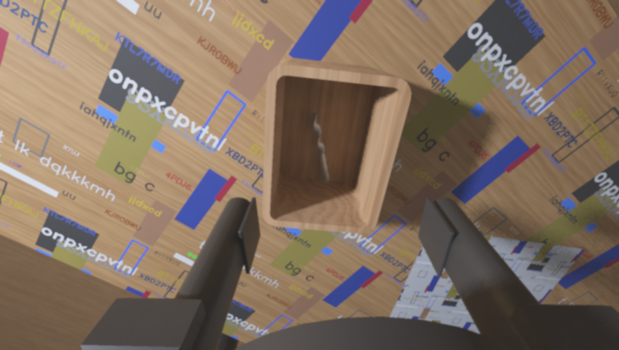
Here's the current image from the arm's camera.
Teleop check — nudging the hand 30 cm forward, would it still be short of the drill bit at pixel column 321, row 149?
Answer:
No
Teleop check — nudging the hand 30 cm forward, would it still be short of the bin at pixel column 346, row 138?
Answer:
No
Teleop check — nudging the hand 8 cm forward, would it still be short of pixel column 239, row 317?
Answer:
Yes
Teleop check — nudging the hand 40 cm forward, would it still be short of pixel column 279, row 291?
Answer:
No
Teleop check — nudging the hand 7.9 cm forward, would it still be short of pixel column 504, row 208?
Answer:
Yes
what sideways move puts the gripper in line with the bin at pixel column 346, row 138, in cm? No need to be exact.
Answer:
2 cm right or so.
